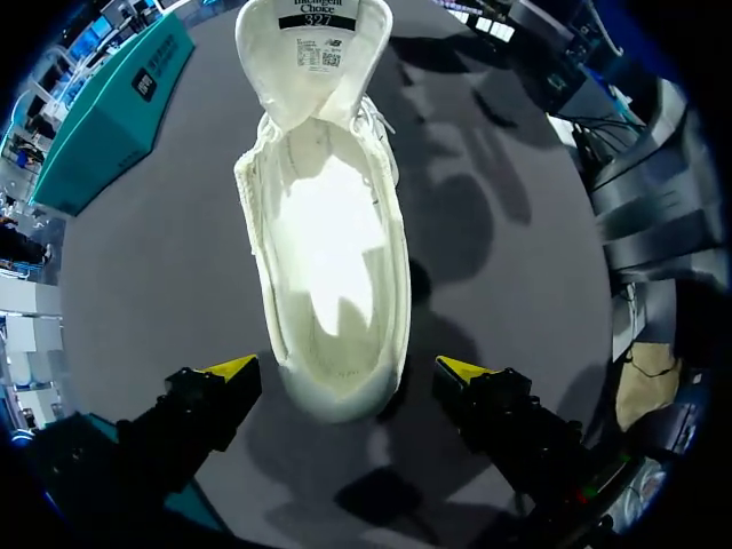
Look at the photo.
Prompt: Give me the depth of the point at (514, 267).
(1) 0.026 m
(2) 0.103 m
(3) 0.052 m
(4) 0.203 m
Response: (4)

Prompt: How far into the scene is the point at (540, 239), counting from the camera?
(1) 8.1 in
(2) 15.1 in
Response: (1)

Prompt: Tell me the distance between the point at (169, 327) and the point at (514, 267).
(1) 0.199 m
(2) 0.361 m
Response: (2)

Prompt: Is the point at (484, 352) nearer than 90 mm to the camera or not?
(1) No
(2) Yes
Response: (1)

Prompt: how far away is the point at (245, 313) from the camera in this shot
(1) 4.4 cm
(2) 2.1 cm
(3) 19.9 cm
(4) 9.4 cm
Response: (3)

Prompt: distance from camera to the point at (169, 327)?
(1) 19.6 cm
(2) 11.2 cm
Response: (1)

